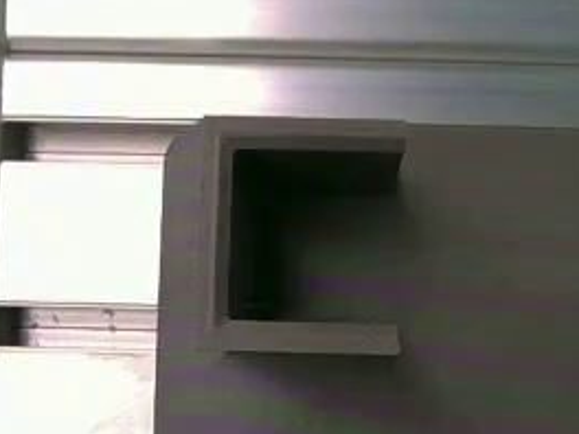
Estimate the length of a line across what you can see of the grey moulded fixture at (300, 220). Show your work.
Real span ≈ 3.8 cm
Endpoints: (297, 354), (303, 122)
Span in pixels = √((303 - 297)² + (354 - 122)²) = 232 px
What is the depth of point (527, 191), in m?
0.180
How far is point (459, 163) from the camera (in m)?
0.181
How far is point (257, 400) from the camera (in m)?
0.179
